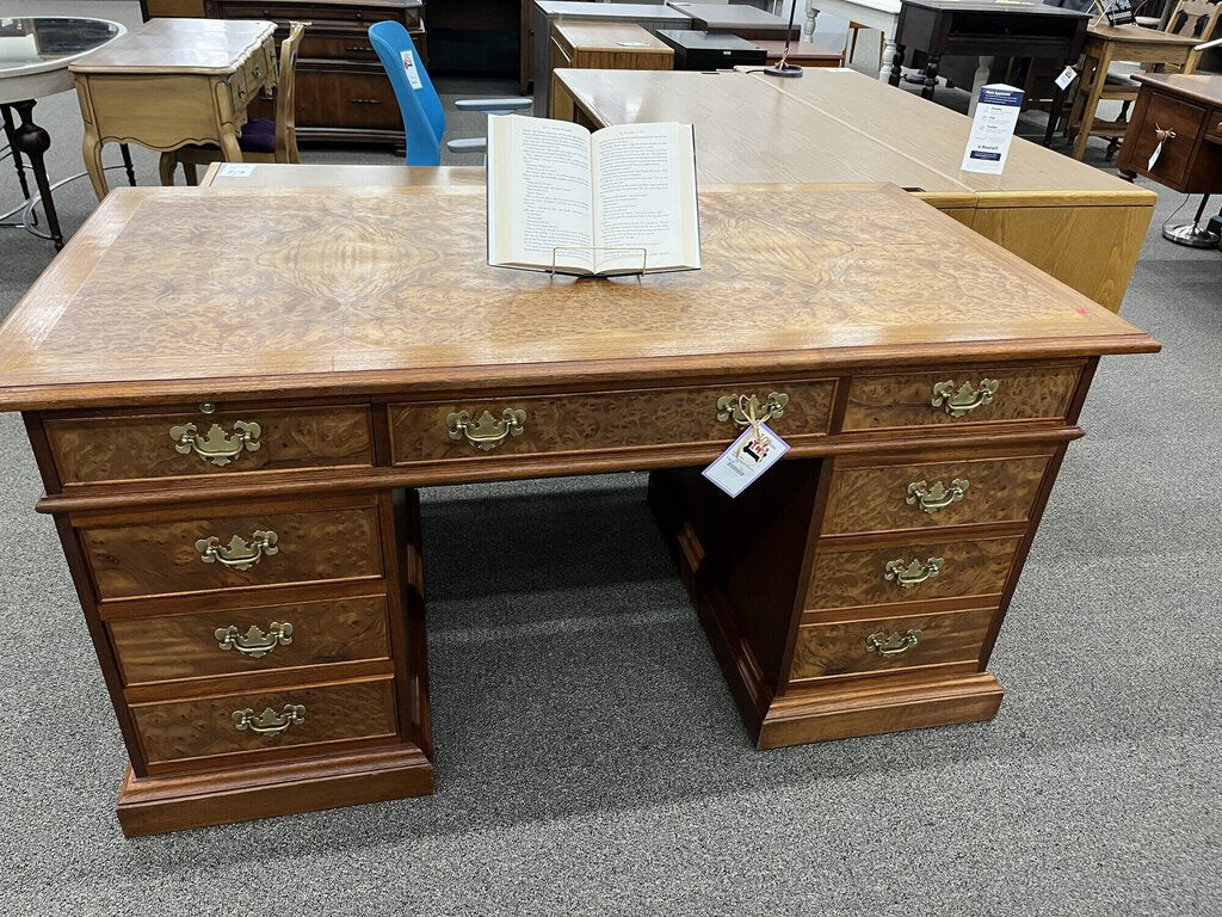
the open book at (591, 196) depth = 185 cm
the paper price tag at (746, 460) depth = 176 cm
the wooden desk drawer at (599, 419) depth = 171 cm
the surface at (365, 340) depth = 165 cm
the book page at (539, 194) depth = 181 cm
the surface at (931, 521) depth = 197 cm
